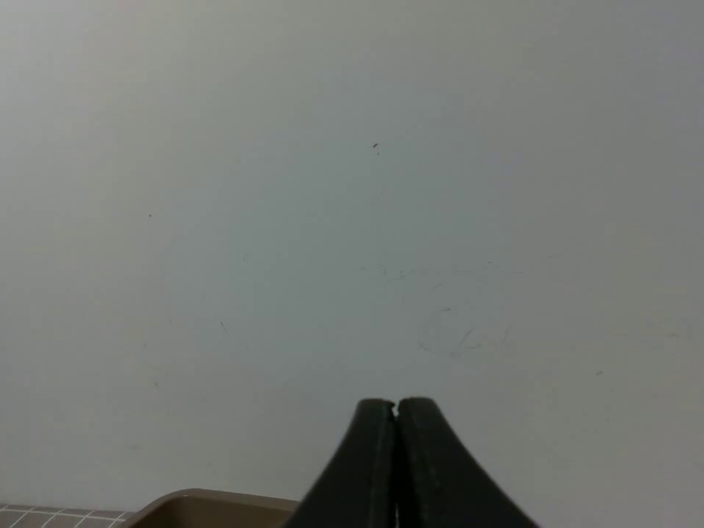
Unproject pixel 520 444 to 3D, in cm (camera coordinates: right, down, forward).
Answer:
(16.1, 17.3, 62.8)

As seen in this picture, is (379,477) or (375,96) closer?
(379,477)

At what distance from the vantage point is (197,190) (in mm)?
657

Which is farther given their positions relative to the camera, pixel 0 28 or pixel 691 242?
pixel 0 28

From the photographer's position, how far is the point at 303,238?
63.6 cm

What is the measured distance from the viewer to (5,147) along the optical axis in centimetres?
71.7

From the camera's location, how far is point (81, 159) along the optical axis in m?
0.69

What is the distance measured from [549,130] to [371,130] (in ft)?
0.50

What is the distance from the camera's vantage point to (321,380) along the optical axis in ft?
2.20

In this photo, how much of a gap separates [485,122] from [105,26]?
37.0 centimetres

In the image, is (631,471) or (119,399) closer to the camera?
(631,471)

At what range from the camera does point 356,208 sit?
61.1 centimetres

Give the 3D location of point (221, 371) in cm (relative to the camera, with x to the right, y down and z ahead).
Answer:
(-13.7, 11.4, 70.6)

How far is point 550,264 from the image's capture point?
57.2cm

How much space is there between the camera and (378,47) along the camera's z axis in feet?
1.86

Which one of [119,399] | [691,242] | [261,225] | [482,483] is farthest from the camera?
[119,399]

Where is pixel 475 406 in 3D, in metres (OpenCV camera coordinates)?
(0.118, 0.136, 0.630)

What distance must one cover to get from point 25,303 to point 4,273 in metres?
0.04

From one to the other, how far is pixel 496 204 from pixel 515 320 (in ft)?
0.35

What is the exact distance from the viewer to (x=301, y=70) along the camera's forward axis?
0.59m

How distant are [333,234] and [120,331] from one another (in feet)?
0.91

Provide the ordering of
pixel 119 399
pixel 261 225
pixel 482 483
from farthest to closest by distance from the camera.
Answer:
pixel 119 399 > pixel 261 225 > pixel 482 483

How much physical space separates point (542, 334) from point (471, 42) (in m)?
0.26
